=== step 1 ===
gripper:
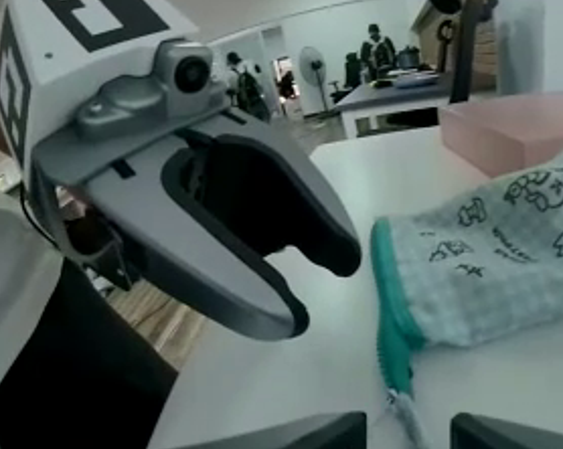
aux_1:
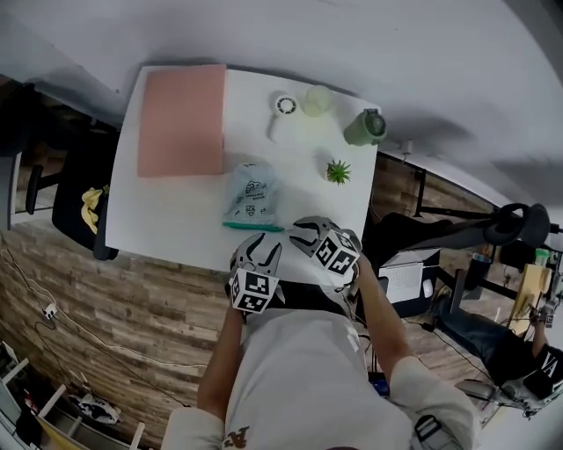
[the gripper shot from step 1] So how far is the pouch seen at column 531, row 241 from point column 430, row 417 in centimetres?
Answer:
13.1 cm
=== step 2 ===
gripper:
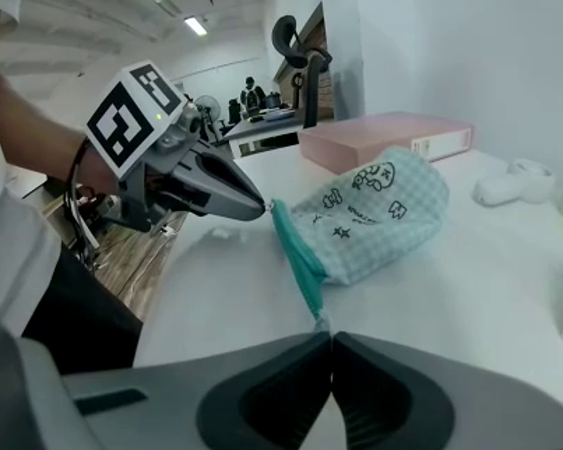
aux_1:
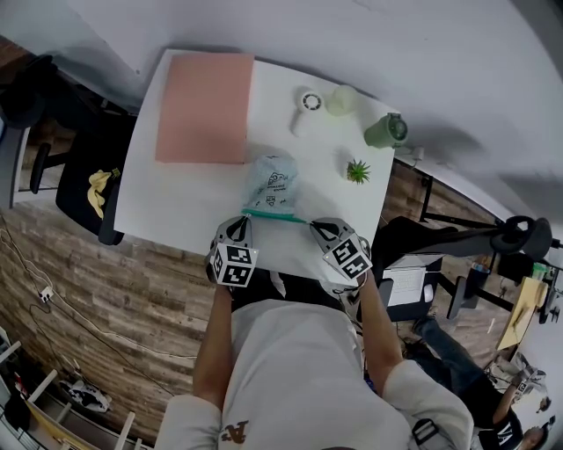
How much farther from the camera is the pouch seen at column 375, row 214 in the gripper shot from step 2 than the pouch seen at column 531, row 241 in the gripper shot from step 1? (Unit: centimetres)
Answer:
5.3 cm
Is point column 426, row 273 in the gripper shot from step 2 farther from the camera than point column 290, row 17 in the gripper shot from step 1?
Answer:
No
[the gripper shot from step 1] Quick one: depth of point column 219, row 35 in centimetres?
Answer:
515.2 cm
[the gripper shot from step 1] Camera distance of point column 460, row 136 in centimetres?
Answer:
34.6 cm
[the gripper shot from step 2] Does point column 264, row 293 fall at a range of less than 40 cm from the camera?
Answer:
Yes
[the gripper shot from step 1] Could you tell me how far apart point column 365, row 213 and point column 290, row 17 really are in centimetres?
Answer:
561.7 cm
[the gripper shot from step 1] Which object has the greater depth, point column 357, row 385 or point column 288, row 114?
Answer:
Point column 288, row 114
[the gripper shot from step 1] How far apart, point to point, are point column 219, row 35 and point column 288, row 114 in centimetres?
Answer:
180.5 cm
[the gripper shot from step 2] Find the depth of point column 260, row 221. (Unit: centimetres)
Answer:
28.9 cm
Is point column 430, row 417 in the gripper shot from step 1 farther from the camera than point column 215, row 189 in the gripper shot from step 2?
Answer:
No
